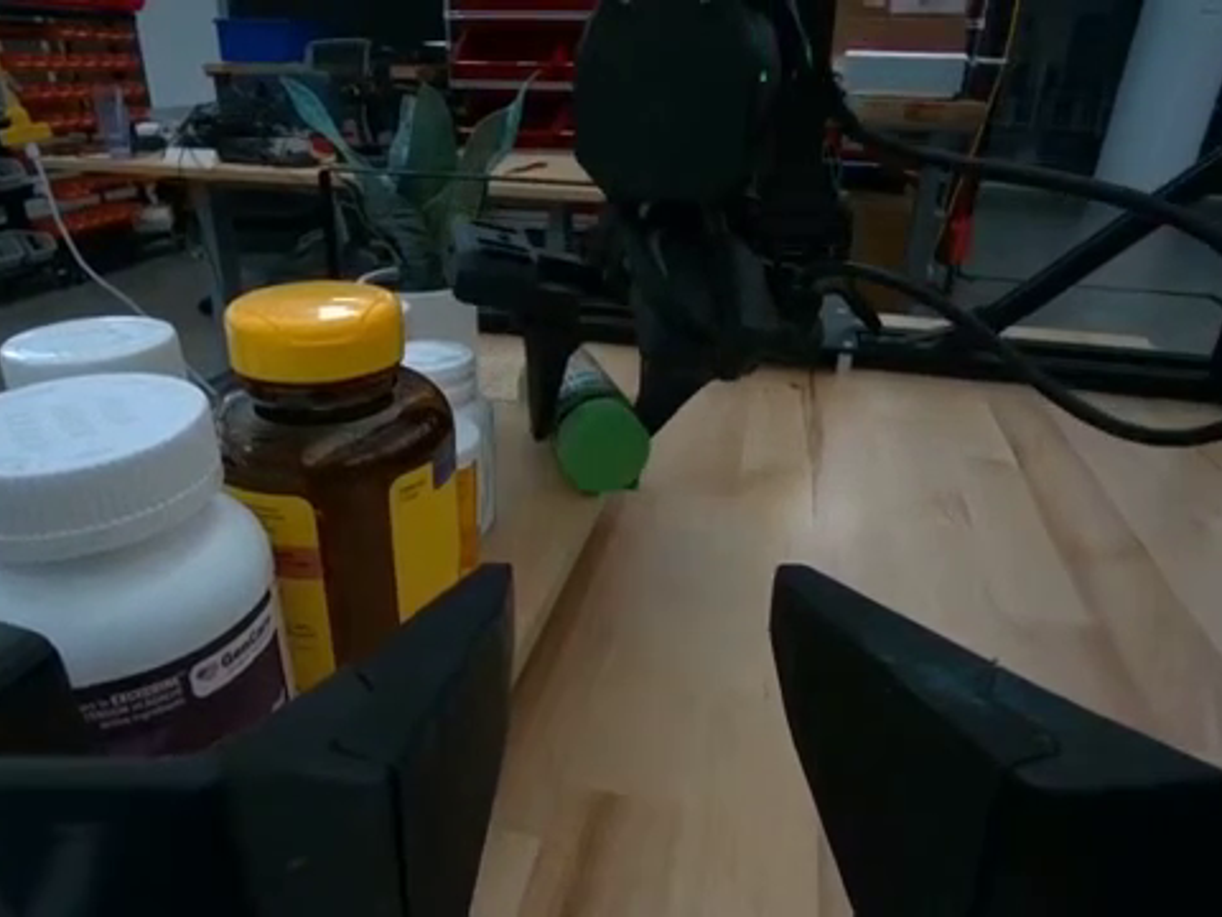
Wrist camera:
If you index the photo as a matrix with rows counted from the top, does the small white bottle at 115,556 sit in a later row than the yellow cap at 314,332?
Yes.
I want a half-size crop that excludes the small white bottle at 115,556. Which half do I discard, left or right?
Left.
